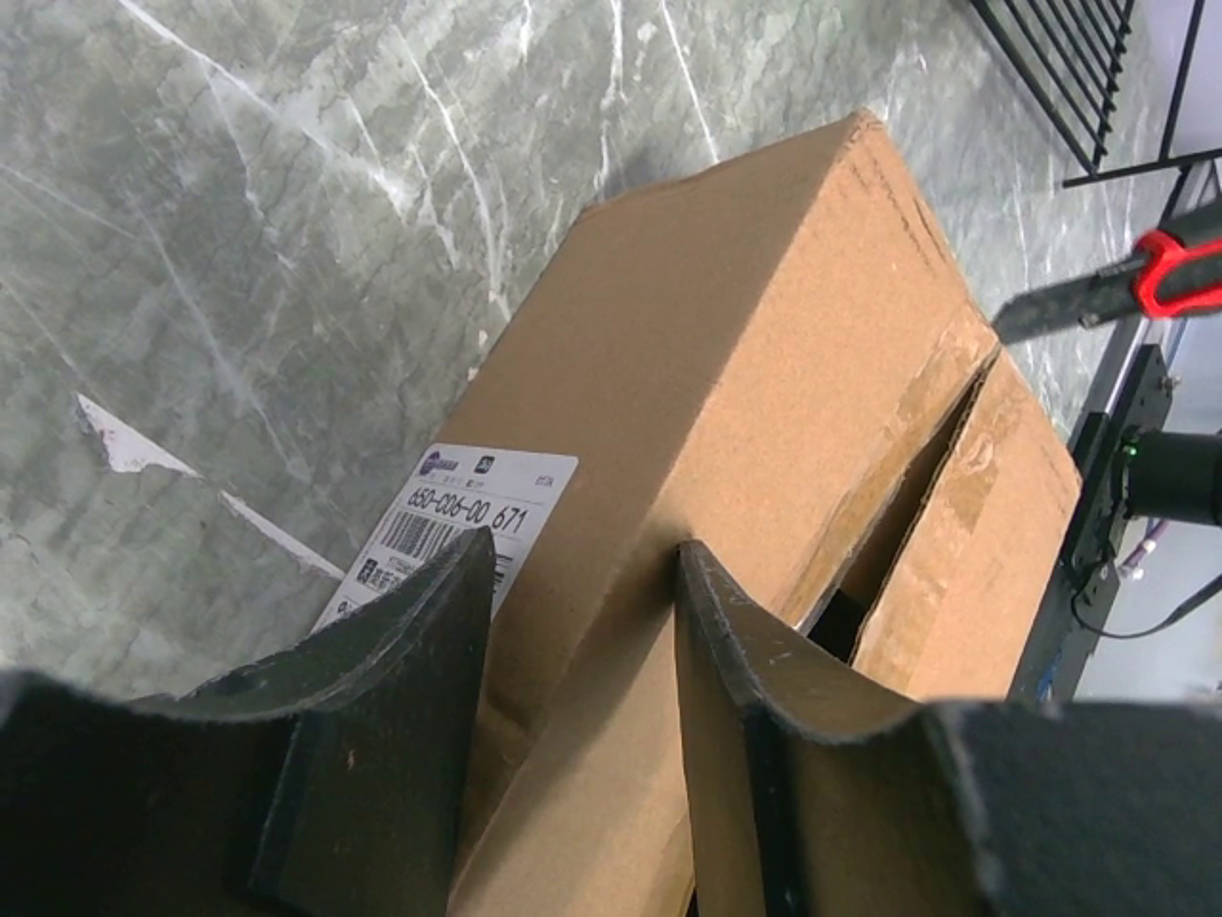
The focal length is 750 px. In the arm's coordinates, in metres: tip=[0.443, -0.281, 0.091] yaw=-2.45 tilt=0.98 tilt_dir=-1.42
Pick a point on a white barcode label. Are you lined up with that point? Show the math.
White barcode label: pixel (464, 488)
Going straight down, the gripper lands at: (578, 552)
Error right in the image ≈ -0.001 m
Error up in the image ≈ 0.008 m
Image right, in the arm's axes = (cos(yaw), sin(yaw)) = (cos(-2.45), sin(-2.45)) = (-0.770, -0.638)
Image up, in the arm's axes = (-sin(yaw), cos(yaw)) = (0.638, -0.770)
Move = error right × image right + error up × image up = -0.001 × (-0.770, -0.638) + 0.008 × (0.638, -0.770) = (0.006, -0.006) m
New position = tip + move = (0.443, -0.281) + (0.006, -0.006) = (0.449, -0.287) m
Distance to move = √(0.006² + (-0.006)²) = 0.008 m
Lined up (within 0.02 m)? 0.008 < 0.02, so yes
